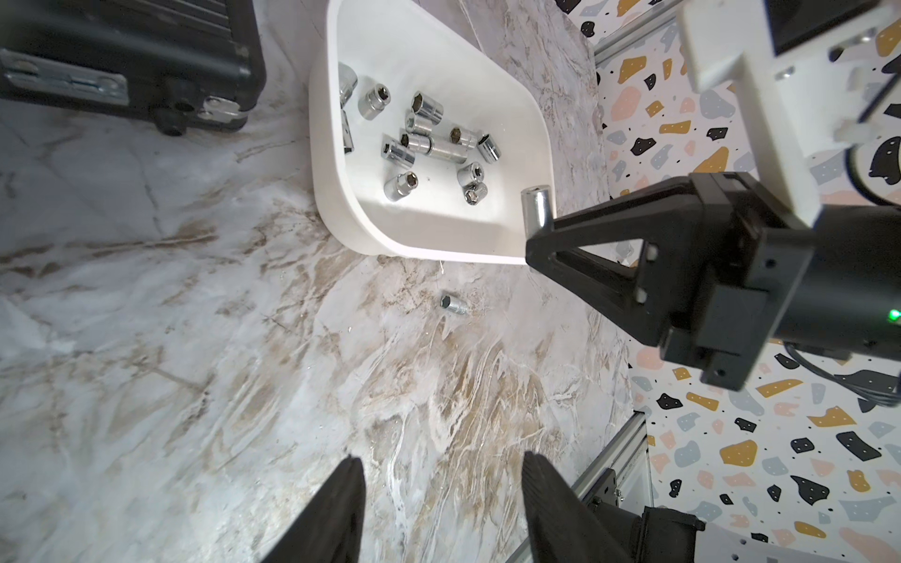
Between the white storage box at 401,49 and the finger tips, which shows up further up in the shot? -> the white storage box at 401,49
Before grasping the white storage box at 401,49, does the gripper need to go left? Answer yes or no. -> yes
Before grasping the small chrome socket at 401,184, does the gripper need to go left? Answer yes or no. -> yes
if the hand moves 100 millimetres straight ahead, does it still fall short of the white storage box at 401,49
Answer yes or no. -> yes
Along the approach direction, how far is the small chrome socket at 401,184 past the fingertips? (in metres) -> 0.194 metres
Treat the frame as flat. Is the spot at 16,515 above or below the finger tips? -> below
